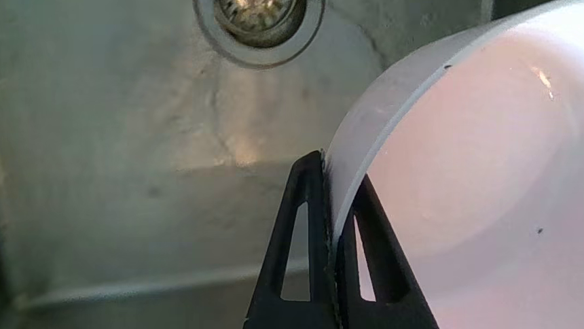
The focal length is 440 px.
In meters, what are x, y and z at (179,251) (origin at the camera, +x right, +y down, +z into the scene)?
(-0.113, 0.087, 0.438)

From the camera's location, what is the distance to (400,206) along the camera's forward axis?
17.2 centimetres

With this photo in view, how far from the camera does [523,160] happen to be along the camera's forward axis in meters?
0.175

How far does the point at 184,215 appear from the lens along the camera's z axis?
43.2cm

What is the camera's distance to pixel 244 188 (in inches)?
17.68

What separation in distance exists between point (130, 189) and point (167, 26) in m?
0.151

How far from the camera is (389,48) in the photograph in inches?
18.48

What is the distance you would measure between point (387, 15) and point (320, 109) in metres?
0.116

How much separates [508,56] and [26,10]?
34.9cm

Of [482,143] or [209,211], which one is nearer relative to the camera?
[482,143]

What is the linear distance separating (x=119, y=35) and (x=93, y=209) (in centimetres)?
15.5

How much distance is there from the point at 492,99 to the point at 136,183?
0.331m

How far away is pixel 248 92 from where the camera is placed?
42.8 centimetres

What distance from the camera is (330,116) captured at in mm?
465

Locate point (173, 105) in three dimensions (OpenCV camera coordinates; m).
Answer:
(-0.109, -0.054, 0.405)

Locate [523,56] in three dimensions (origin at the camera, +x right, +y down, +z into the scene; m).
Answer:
(0.079, -0.036, 0.154)

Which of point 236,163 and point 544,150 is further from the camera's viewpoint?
point 236,163

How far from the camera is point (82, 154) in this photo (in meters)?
0.383

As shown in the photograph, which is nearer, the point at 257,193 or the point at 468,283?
the point at 468,283

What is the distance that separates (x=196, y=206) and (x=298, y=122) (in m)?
0.133

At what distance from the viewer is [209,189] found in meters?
0.436
